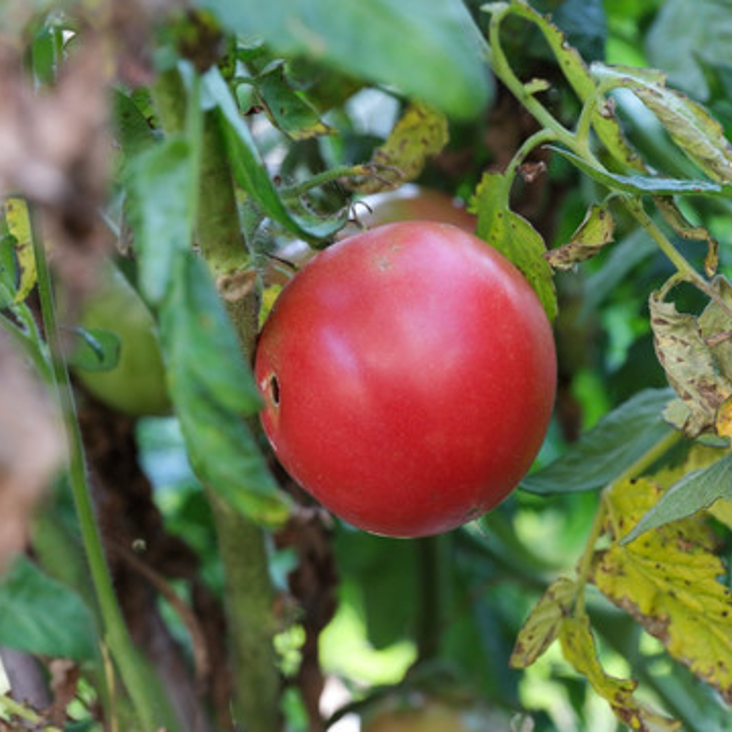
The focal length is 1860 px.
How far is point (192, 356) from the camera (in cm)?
34.1
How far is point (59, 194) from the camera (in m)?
0.298
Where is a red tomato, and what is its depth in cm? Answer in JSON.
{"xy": [405, 377], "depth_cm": 44.8}
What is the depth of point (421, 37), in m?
0.309
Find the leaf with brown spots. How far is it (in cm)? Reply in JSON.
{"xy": [710, 350], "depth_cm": 46.8}
